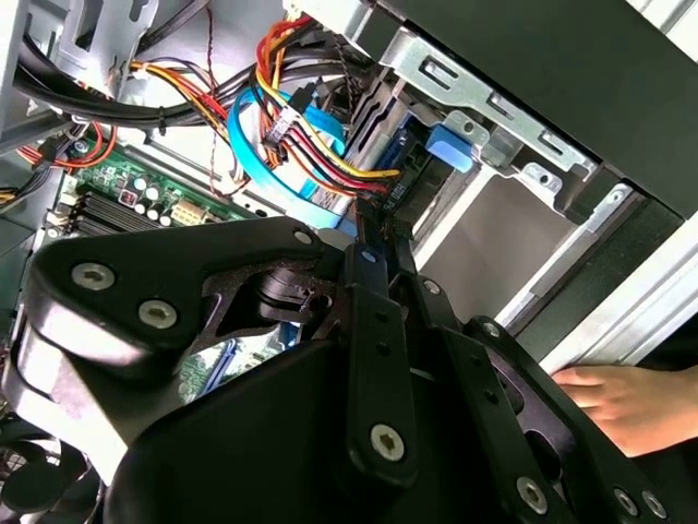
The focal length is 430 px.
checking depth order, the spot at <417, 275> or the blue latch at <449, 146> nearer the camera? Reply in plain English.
Of the spot at <417, 275> and the blue latch at <449, 146>, the shallower in depth is the spot at <417, 275>.

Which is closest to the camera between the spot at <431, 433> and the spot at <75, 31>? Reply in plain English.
Looking at the spot at <431, 433> and the spot at <75, 31>, the camera sits closer to the spot at <431, 433>.

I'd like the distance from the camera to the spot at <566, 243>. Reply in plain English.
The spot at <566, 243> has a depth from the camera of 16.4 centimetres.

